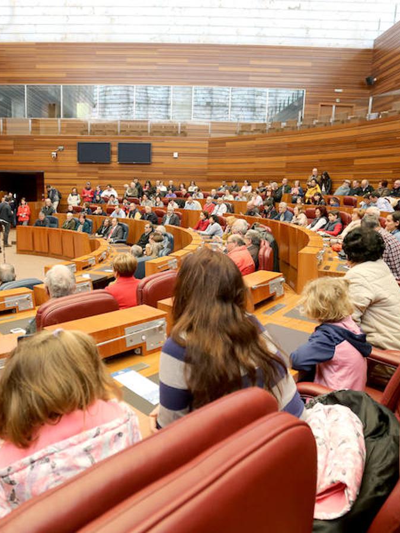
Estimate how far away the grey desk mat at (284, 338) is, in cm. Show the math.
Edge pixels: (264, 325), (309, 336)
Actual span: about 25.7 cm
Apparent span = sqrt((309 - 264)^2 + (336 - 325)^2) = 46 px
Focal length: about 420 px
Depth = focal length * actual span / apparent span = 420 * 25.7 / 46 = 234.7 cm
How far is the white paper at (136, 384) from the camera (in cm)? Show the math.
Edge pixels: (114, 372), (159, 400)
Actual span: about 22.0 cm
Apparent span = sqrt((159 - 114)^2 + (400 - 372)^2) = 53 px
Depth = focal length * actual span / apparent span = 420 * 22.0 / 53 = 174.3 cm
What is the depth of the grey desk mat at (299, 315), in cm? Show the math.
Edge pixels: (283, 314), (316, 321)
Actual span: about 21.5 cm
Apparent span = sqrt((316 - 283)^2 + (321 - 314)^2) = 34 px
Depth = focal length * actual span / apparent span = 420 * 21.5 / 34 = 265.6 cm
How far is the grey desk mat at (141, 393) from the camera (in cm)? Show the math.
Edge pixels: (117, 377), (159, 403)
Actual span: about 18.5 cm
Apparent span = sqrt((159 - 117)^2 + (403 - 377)^2) = 49 px
Depth = focal length * actual span / apparent span = 420 * 18.5 / 49 = 158.6 cm
